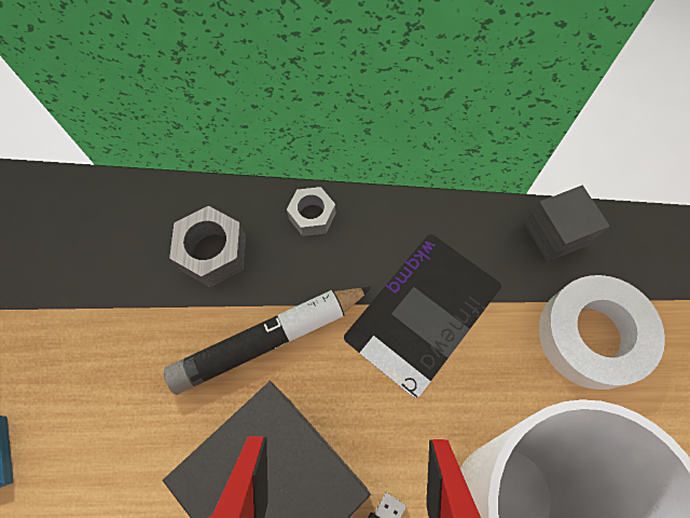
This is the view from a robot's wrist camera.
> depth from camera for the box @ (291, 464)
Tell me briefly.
The box @ (291, 464) is at a depth of 211 mm.
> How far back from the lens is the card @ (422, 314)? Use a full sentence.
The distance between the camera and the card @ (422, 314) comes out to 303 mm.
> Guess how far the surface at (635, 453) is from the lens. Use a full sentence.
Seen from the camera, the surface at (635, 453) lies at a depth of 189 mm.
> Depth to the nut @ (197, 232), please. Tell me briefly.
Measured from the camera, the nut @ (197, 232) is 313 mm away.
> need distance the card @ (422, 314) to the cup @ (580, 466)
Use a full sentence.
Between the card @ (422, 314) and the cup @ (580, 466), the distance is 111 mm.
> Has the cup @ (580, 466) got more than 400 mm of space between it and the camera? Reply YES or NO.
NO
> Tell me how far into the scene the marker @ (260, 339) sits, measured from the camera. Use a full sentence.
The distance between the camera and the marker @ (260, 339) comes out to 283 mm.
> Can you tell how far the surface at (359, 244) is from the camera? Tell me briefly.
The surface at (359, 244) is at a depth of 320 mm.
